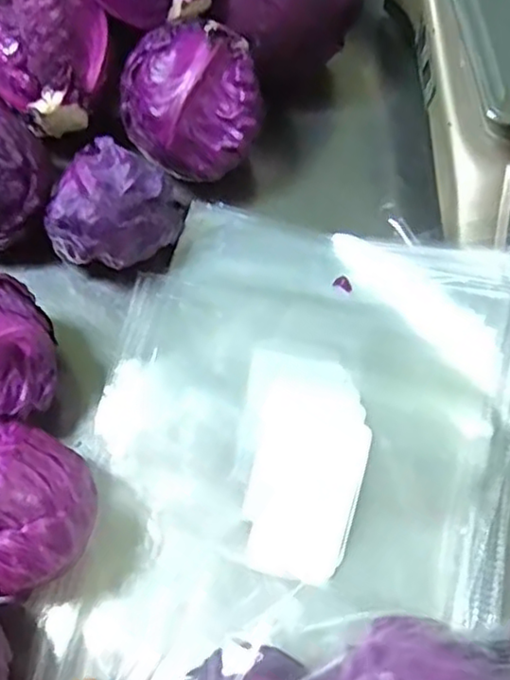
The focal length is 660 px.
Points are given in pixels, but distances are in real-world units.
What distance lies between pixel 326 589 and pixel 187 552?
9.6cm

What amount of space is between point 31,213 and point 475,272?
32.3 cm

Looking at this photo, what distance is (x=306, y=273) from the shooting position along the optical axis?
1.709 ft

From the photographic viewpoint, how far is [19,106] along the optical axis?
1.717 ft

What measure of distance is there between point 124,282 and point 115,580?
228 mm

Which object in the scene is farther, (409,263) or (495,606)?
(409,263)

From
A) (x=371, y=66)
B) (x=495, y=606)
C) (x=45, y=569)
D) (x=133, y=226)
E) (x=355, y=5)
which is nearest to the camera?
(x=45, y=569)

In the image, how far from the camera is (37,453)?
37.4cm

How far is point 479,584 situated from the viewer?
436mm

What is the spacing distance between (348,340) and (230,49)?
225 millimetres

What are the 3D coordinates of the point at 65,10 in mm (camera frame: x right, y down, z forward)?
(-138, -235, 502)

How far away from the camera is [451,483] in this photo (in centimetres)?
45.4

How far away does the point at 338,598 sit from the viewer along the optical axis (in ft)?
1.400

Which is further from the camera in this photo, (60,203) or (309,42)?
(309,42)

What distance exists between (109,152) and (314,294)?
0.180 m

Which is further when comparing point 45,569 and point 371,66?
point 371,66

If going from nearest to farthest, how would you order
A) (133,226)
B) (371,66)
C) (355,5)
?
(133,226) < (355,5) < (371,66)

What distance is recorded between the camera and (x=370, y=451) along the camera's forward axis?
17.84 inches

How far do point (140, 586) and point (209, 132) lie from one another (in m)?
0.329

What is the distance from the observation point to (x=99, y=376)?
484 mm

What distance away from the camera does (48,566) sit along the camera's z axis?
1.187 ft

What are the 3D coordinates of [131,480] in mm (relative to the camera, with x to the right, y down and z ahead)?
(-86, 99, 449)

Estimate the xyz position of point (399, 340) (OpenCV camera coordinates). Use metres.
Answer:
(0.105, 0.002, 0.494)
